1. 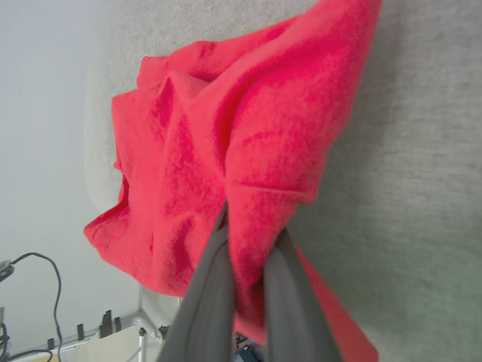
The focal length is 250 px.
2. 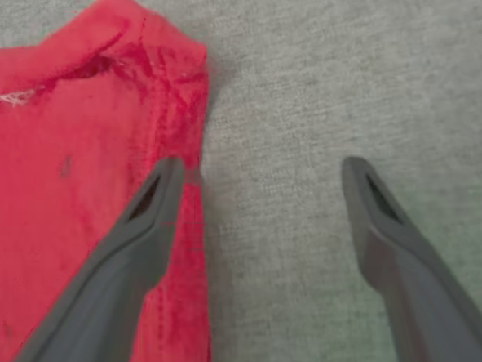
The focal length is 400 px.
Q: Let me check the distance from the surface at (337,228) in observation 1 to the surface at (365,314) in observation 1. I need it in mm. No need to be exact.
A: 40 millimeters
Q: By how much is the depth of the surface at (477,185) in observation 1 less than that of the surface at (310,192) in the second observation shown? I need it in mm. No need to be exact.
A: 39 millimeters
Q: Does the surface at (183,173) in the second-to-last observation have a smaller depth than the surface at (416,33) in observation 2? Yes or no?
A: no
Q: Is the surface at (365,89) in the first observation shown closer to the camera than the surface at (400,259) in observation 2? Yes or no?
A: no
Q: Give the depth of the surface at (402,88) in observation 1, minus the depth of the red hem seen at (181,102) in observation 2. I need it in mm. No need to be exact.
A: -33 millimeters
